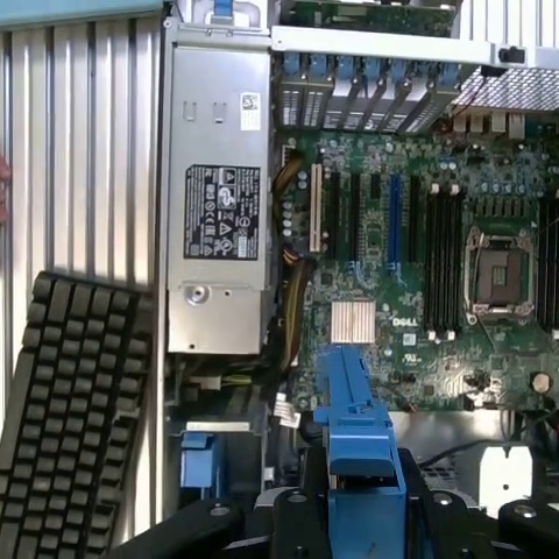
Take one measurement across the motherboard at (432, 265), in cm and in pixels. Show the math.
Actual size ≈ 28.9 cm
Endpoints: (431, 135), (434, 409)
Size in the image = √((434 − 431)² + (409 − 135)²) = 274 px
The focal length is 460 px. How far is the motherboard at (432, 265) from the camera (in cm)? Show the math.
Depth = focal length × actual size / size in the image = 460 × 28.9 / 274 = 48.5 cm
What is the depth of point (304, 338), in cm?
47.3
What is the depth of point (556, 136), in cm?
49.4
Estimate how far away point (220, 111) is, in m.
0.31
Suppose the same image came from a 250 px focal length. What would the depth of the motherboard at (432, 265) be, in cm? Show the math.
Depth = focal length × actual size / size in the image = 250 × 28.9 / 274 = 26.4 cm
